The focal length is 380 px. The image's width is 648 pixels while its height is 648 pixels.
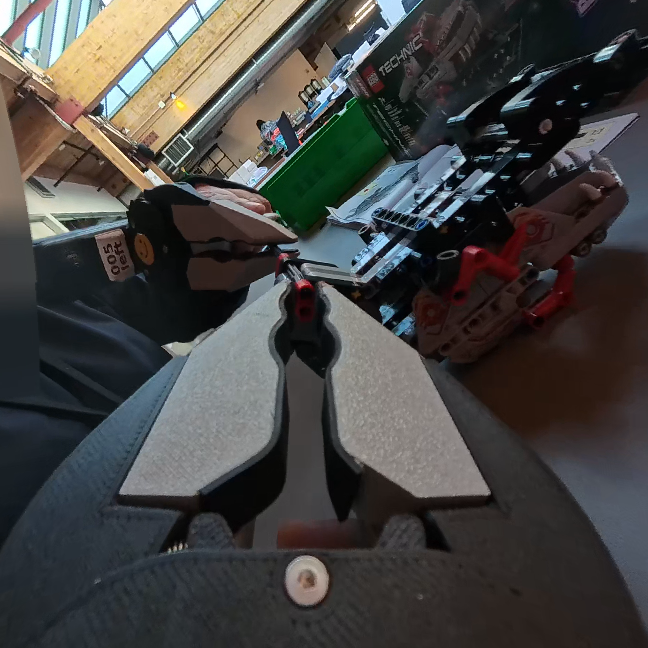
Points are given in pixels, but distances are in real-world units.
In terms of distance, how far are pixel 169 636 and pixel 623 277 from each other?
20.5cm

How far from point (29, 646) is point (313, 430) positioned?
21.0cm

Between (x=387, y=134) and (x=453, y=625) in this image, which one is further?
(x=387, y=134)

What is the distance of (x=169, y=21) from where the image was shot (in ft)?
14.650

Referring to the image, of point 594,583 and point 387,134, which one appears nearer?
point 594,583

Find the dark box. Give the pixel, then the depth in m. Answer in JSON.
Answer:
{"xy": [537, 17], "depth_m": 0.264}

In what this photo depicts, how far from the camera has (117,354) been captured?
1.228 feet

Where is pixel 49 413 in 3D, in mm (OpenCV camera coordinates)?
(-223, 71, 294)

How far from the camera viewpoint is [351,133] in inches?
25.67

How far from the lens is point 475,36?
309mm

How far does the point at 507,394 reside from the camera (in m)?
0.170

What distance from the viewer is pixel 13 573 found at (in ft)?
0.170

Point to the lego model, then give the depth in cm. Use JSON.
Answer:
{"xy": [503, 241], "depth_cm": 16.5}

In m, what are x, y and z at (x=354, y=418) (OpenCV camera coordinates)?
(0.006, 0.020, 0.079)

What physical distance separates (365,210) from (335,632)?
45.5 cm

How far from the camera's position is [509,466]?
2.82 inches

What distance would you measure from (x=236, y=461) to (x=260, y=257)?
0.181 metres

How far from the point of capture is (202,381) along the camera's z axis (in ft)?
0.284
